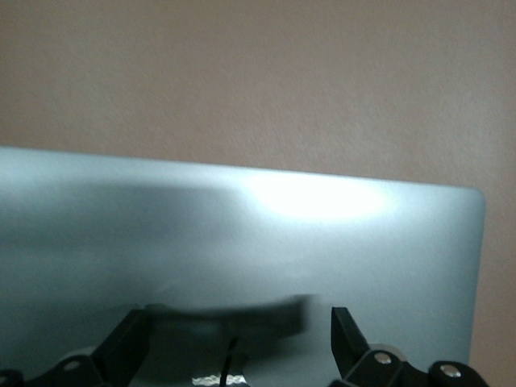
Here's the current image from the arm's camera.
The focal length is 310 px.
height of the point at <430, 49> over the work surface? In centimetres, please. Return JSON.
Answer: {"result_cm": 0.0}
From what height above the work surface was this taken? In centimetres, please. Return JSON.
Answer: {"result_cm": 16.9}
